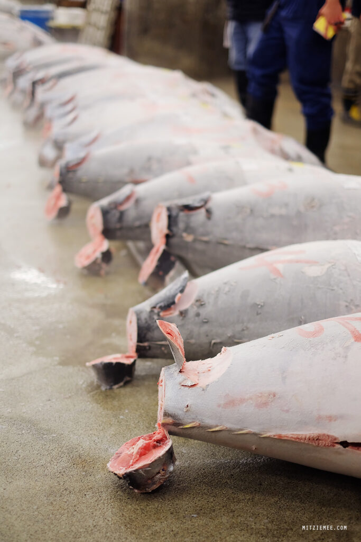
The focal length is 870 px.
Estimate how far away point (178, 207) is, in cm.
353.6
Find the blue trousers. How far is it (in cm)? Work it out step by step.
Pixel: (299, 63)
Endpoints: (276, 12), (317, 129)
Apparent span = sqrt((317 - 276)^2 + (129 - 12)^2) = 124 px
True span ≈ 69.7 cm
Depth = focal length * true span / apparent span = 870 * 69.7 / 124 = 489.0 cm
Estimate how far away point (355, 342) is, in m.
2.721
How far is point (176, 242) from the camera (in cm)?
351.7
